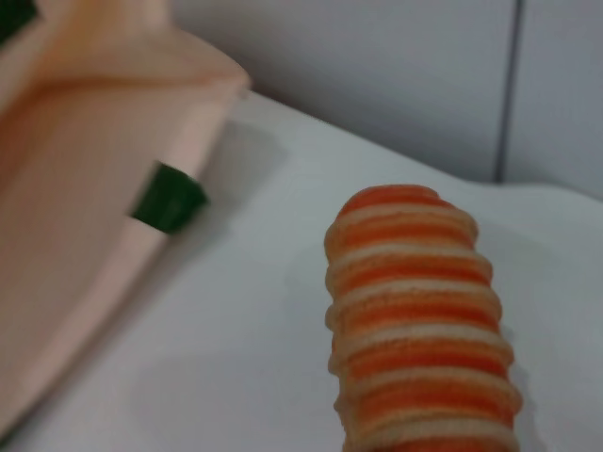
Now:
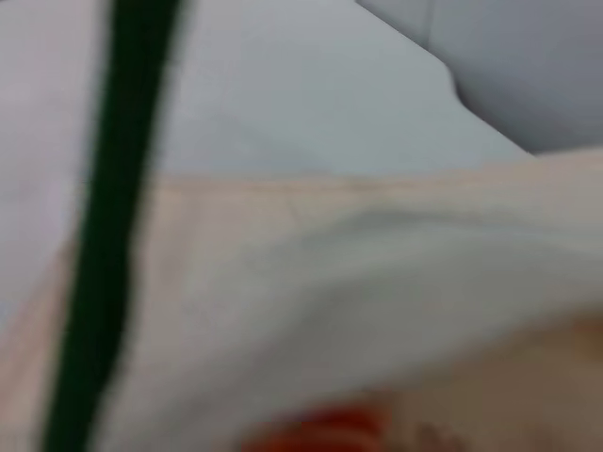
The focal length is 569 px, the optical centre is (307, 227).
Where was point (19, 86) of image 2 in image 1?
out of view
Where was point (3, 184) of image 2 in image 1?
out of view
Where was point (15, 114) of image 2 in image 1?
out of view
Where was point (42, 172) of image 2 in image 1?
out of view
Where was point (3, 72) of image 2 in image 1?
out of view
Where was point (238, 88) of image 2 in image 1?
out of view
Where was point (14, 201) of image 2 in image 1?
out of view
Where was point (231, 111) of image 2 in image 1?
out of view
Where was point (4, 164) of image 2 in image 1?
out of view
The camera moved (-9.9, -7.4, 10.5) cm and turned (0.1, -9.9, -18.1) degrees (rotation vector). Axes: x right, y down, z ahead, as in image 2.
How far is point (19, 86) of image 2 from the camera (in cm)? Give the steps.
In image 1: out of view, so can't triangulate
Estimated depth ≈ 44.3 cm
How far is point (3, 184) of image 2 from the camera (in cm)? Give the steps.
In image 1: out of view, so can't triangulate
Estimated depth ≈ 37.0 cm
